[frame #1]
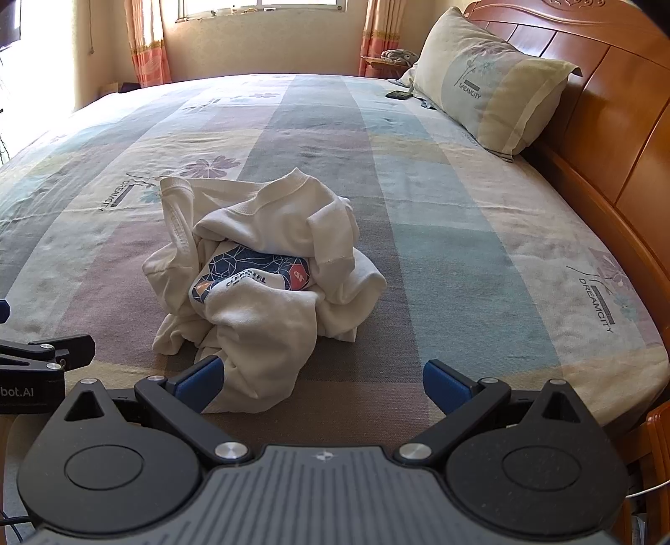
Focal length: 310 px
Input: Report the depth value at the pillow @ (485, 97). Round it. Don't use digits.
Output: sixty-five centimetres
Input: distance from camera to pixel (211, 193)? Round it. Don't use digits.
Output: thirty centimetres
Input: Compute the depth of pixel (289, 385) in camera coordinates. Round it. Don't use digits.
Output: twenty centimetres
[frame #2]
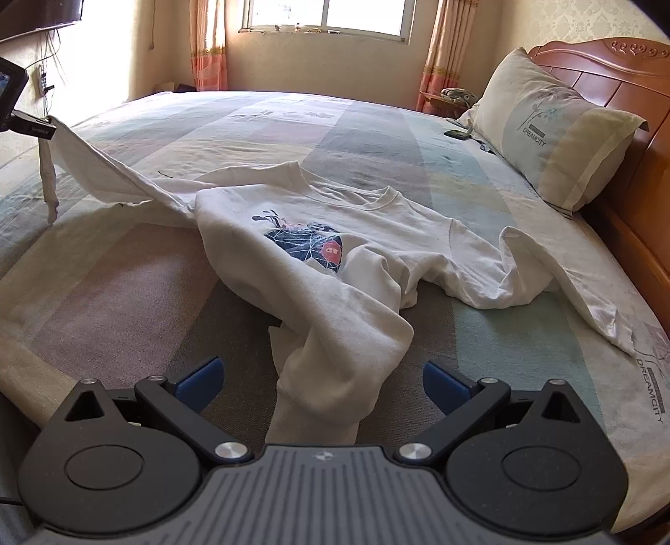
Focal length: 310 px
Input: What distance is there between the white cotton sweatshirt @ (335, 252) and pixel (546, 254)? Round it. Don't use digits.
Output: twenty-eight centimetres
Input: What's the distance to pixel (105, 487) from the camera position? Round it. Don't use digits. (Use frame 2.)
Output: four centimetres
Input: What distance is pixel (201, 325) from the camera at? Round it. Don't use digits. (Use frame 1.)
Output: twenty-seven centimetres
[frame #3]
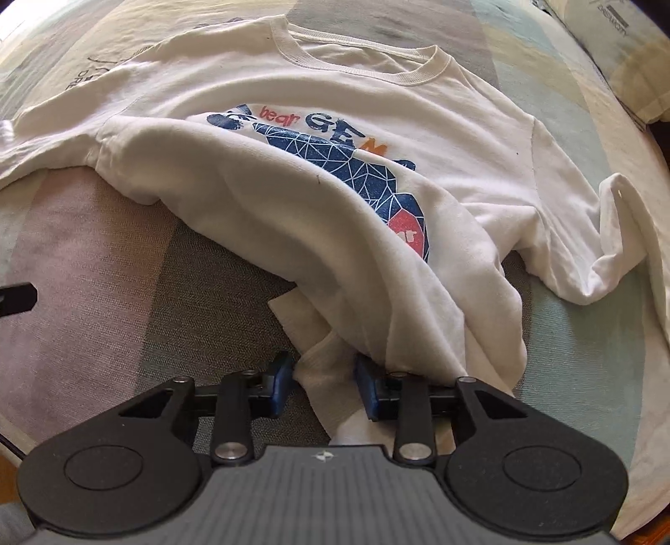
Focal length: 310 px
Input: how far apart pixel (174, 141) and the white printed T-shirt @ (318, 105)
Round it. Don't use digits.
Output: fourteen centimetres
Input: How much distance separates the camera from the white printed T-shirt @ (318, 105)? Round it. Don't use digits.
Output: twenty-three centimetres
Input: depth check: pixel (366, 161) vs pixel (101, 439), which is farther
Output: pixel (366, 161)
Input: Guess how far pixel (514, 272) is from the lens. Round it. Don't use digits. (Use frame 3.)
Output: twenty-one centimetres
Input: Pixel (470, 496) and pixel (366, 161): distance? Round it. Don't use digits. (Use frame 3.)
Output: sixteen centimetres
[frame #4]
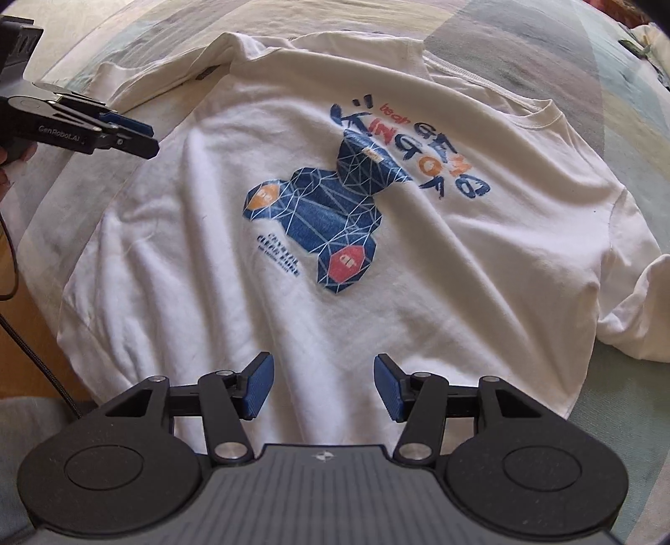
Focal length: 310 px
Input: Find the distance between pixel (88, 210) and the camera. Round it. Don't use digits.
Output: twenty-six centimetres
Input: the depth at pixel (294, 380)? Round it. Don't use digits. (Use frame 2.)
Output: nineteen centimetres
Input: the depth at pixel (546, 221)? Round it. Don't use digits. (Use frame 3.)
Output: twenty centimetres
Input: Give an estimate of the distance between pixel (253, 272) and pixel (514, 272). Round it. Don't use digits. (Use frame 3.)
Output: nineteen centimetres
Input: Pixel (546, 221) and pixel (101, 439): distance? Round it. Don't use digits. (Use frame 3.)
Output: twenty-eight centimetres
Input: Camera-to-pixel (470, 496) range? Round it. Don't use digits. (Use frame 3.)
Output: four centimetres
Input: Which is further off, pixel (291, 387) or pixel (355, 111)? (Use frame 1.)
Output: pixel (355, 111)
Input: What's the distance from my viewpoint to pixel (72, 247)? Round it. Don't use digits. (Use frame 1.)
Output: thirty-seven centimetres
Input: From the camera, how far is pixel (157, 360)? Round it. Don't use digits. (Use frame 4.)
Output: twenty centimetres
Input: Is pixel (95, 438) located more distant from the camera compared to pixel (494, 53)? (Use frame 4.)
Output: nope
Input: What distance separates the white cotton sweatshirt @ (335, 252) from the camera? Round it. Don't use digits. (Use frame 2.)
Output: twenty-eight centimetres
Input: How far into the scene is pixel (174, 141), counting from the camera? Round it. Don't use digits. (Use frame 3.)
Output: thirteen centimetres
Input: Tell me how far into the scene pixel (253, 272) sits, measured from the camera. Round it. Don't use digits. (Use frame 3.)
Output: twenty centimetres
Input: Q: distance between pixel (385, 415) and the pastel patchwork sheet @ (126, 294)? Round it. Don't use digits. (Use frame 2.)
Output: twenty-eight centimetres
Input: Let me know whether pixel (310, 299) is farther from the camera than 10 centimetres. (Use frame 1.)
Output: yep
